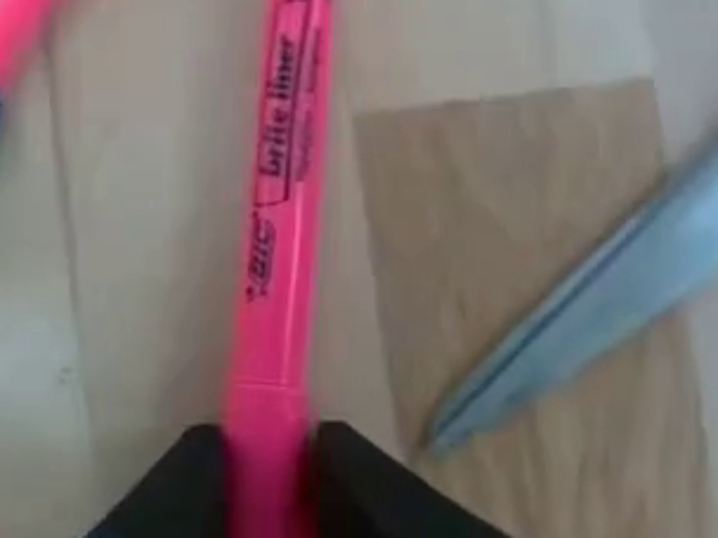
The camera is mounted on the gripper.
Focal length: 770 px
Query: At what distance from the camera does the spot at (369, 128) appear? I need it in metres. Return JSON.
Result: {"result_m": 0.100}
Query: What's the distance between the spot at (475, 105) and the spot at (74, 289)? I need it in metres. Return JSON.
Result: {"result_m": 0.056}
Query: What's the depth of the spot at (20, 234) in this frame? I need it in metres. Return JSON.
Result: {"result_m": 0.090}
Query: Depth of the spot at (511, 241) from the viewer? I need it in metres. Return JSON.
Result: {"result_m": 0.103}
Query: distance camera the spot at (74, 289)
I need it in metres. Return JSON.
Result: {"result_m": 0.091}
